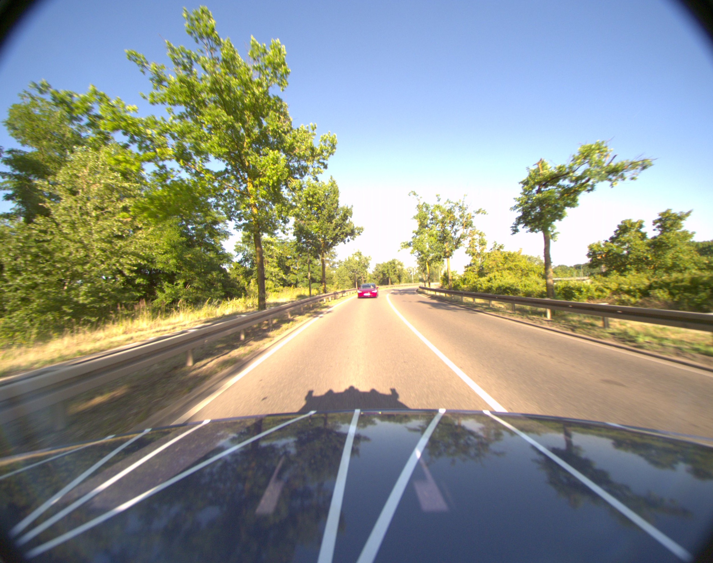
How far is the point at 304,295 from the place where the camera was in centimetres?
3071

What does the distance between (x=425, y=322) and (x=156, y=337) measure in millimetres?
9628

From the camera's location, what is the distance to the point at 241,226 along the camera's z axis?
10.00 metres

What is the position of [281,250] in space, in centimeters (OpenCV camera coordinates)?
(-1230, -544, 4030)

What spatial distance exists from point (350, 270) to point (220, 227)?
3448cm

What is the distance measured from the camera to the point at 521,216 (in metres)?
9.60

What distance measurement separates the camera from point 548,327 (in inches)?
294

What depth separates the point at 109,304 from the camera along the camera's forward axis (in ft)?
33.1

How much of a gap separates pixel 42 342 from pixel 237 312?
23.7 ft

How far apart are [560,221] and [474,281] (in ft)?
47.8

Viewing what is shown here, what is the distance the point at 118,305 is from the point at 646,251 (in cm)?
2596

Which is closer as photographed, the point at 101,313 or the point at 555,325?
the point at 555,325

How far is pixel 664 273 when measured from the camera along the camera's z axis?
13305 millimetres

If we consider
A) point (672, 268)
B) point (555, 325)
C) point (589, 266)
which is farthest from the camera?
point (589, 266)

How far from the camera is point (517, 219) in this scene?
32.3 feet

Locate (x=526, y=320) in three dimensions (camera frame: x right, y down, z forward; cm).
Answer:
(591, 127, 879)

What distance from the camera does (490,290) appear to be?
20612 mm

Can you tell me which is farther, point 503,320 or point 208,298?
point 208,298

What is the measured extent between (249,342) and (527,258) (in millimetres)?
26551

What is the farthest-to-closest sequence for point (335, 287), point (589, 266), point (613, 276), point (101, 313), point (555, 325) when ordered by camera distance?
point (335, 287) > point (589, 266) > point (613, 276) > point (101, 313) > point (555, 325)

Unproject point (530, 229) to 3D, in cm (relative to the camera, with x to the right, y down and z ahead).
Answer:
(621, -196, 900)

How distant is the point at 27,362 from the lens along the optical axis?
20.4ft
